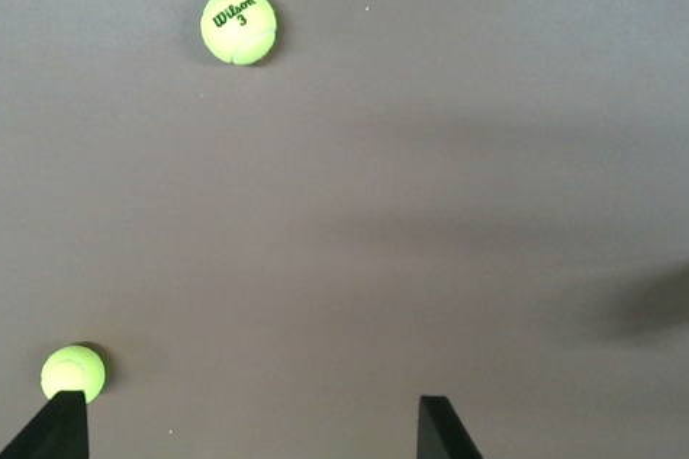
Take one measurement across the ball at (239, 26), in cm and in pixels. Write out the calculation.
Actual span ≈ 6.7 cm
Edges: (200, 26), (276, 26)
Span in the image = 276 - 200 = 76 px
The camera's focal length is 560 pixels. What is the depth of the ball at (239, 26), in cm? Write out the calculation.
Depth = focal length * actual span / span in the image = 560 * 6.7 / 76 = 49.4 cm
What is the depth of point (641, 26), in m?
0.54
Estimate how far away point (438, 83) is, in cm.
55.8
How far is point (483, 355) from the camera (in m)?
0.64
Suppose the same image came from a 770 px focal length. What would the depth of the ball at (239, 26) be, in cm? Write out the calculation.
Depth = focal length * actual span / span in the image = 770 * 6.7 / 76 = 67.9 cm
